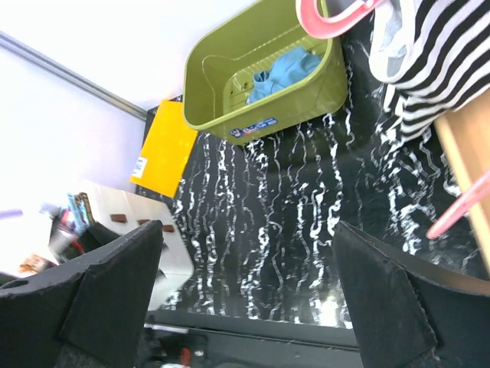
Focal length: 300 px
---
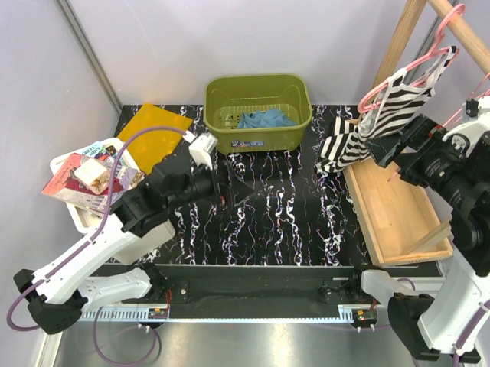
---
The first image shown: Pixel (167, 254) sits 30.1 inches from the camera.
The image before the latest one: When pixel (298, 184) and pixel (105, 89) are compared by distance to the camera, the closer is pixel (298, 184).
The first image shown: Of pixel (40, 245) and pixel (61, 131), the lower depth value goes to pixel (40, 245).
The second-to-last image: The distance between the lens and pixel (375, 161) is 23.7 inches.
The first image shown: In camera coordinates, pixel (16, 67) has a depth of 32.7 inches.
